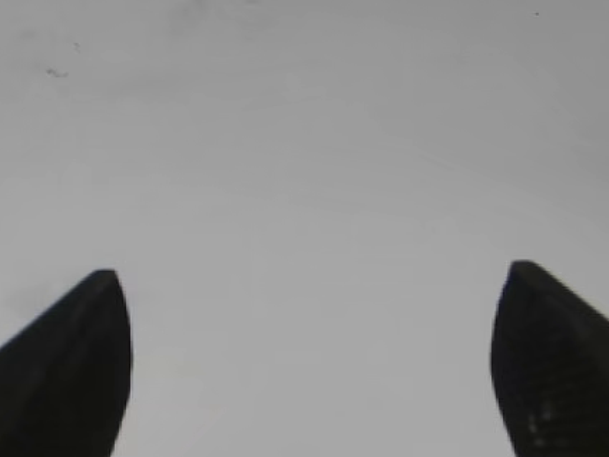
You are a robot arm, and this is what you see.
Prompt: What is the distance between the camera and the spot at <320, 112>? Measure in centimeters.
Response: Roughly 42.2 cm

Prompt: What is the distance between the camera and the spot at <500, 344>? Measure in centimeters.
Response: Roughly 12.0 cm

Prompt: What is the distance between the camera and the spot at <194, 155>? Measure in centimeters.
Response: Roughly 40.0 cm

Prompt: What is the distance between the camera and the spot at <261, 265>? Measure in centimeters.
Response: Roughly 36.3 cm

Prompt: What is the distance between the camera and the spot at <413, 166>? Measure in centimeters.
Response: Roughly 40.2 cm

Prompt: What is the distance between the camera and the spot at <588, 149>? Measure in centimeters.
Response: Roughly 41.3 cm

